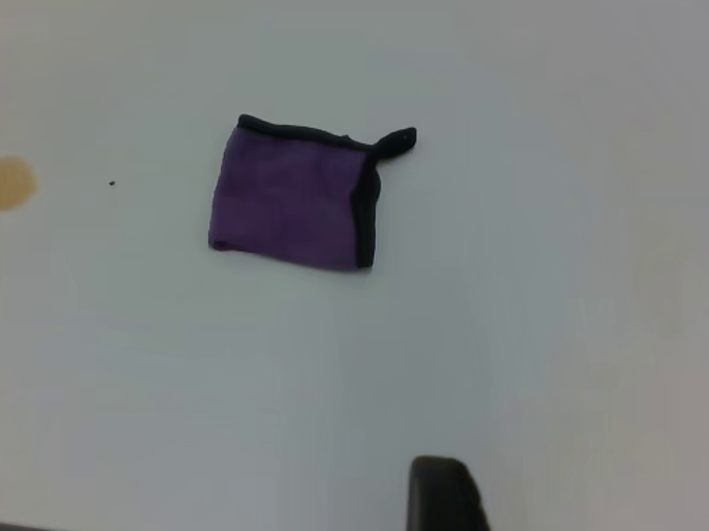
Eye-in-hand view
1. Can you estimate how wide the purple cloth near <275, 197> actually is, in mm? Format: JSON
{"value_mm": 93}
